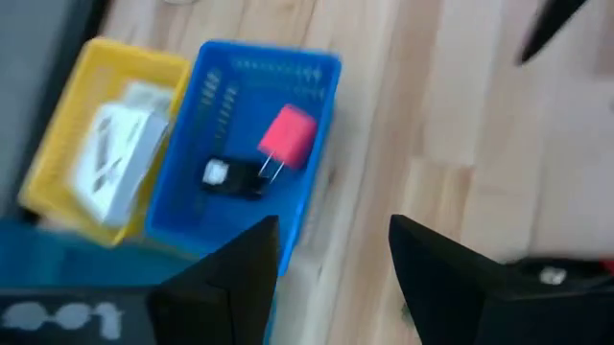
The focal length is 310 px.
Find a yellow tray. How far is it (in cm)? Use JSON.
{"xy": [113, 63], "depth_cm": 28.3}
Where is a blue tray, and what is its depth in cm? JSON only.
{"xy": [250, 80], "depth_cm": 26.3}
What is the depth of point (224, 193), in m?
0.239
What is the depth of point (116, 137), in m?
0.226
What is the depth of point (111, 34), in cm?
33.6
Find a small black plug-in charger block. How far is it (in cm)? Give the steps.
Location: (231, 177)
Endpoints: (204, 172), (267, 182)
Apparent size = sqrt((267 - 204)^2 + (182 - 172)^2) = 64 px
Actual size: about 4.9 cm
Distance from the camera = focal length * actual size / apparent size = 310 * 4.9 / 64 = 23.7 cm
